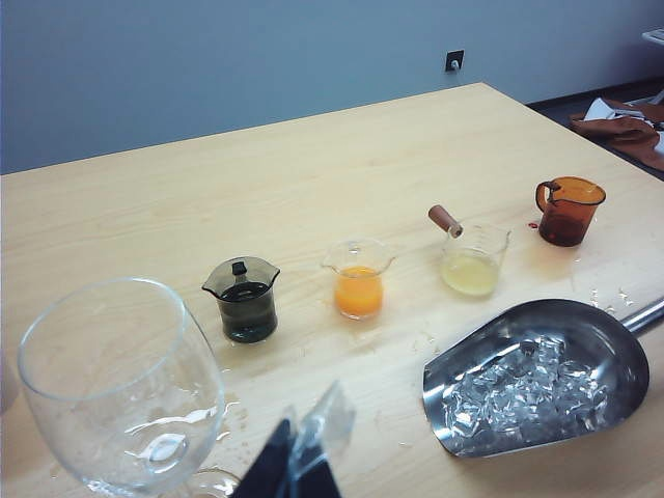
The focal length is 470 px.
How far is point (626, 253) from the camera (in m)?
0.536
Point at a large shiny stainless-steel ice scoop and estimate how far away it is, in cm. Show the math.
Location: (554, 370)
Opposite edges: (423, 397), (642, 350)
Span in pixels = sqrt((642 - 423)^2 + (397 - 350)^2) = 224 px
True span: about 16.9 cm
Distance = focal length * true span / span in pixels = 470 * 16.9 / 224 = 35.5 cm
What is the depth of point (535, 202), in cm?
61.4
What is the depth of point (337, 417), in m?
0.380
